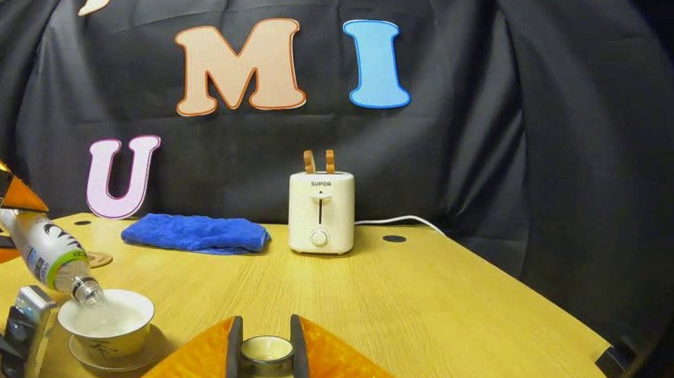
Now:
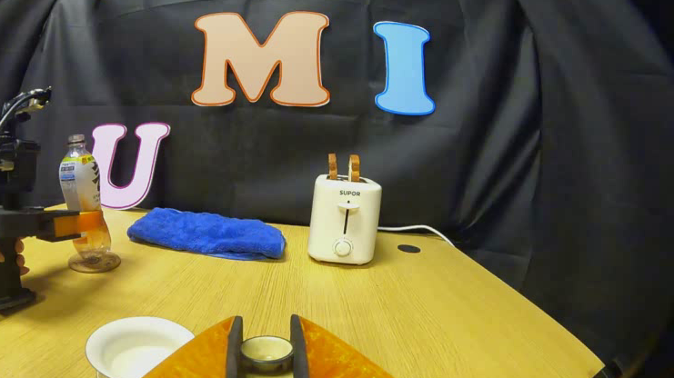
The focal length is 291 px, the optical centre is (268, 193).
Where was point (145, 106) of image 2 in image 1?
[136, 121]
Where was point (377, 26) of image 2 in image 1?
[347, 25]
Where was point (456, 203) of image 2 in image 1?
[442, 192]
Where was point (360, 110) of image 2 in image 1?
[337, 108]
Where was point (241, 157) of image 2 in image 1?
[227, 162]
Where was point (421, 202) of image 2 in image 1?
[406, 193]
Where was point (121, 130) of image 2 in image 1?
[116, 145]
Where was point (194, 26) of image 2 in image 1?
[174, 42]
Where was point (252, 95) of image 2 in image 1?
[232, 103]
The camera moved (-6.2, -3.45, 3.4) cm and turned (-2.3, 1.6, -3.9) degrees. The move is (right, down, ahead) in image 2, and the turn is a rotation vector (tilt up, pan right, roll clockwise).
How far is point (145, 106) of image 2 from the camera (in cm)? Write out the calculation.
In image 1: (136, 121)
Lens distortion: too large to triangulate
Estimated depth ≈ 84.7 cm
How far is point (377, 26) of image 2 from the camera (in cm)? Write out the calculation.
In image 1: (347, 25)
Lens distortion: too large to triangulate
Estimated depth ≈ 67.3 cm
